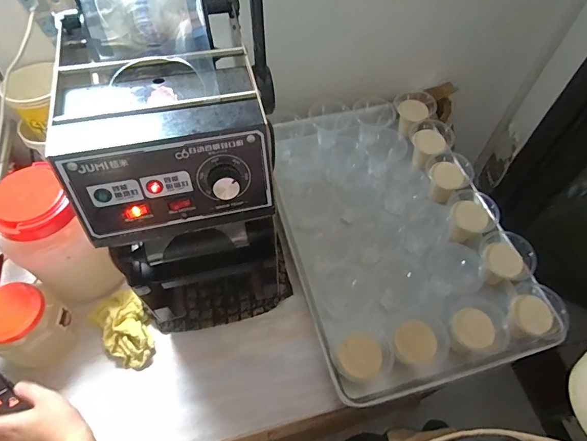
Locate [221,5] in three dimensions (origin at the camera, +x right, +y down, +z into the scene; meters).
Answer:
(-0.092, -0.276, 0.510)

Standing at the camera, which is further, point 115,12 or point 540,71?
point 540,71

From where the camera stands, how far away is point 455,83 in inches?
52.25

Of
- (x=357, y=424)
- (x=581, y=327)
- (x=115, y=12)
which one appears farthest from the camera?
(x=581, y=327)

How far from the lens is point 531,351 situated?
63.0cm

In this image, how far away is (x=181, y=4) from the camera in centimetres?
45.3

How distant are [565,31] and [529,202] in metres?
0.774

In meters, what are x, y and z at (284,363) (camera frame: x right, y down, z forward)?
(-0.015, 0.239, 0.658)

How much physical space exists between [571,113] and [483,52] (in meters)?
0.326

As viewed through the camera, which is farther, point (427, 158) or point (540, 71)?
point (540, 71)

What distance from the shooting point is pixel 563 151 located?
131.2cm

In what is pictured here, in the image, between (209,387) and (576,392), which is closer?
(576,392)

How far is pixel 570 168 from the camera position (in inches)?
52.95

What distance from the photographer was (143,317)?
66.5cm

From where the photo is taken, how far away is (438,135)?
0.865 meters

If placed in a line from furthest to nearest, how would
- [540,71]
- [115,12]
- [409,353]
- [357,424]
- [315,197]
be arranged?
[357,424] → [540,71] → [315,197] → [409,353] → [115,12]

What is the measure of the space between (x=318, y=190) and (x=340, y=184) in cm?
10.7

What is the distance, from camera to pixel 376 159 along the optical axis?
2.816ft

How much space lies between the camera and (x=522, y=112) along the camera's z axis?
1178 millimetres

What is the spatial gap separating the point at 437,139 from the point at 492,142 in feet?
1.840

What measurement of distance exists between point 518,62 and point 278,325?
1049mm

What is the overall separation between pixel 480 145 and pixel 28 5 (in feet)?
4.189

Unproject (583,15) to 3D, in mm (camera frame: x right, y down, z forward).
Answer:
(715, -505, 954)
